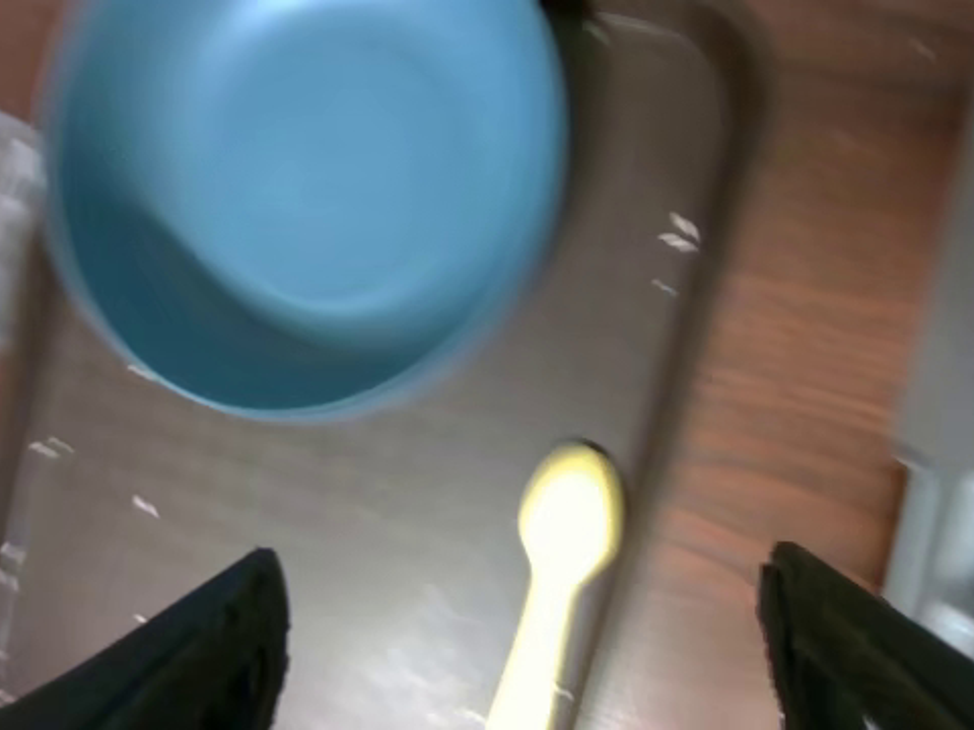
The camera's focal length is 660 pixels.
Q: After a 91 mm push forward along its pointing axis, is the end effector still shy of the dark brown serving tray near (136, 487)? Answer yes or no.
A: yes
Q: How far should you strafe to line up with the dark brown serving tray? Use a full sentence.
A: Laterally, the dark brown serving tray lies away from the gripper tips by 175 mm left.
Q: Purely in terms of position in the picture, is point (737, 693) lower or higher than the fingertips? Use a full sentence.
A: In the picture, point (737, 693) appears lower than the fingertips.
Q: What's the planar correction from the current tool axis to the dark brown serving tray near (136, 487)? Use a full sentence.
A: Aligning the claw with the dark brown serving tray near (136, 487) in the gripper frame takes 175 mm left and 108 mm down.
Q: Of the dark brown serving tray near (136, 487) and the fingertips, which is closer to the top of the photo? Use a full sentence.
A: The dark brown serving tray near (136, 487) is nearer the top of the photo than the fingertips.
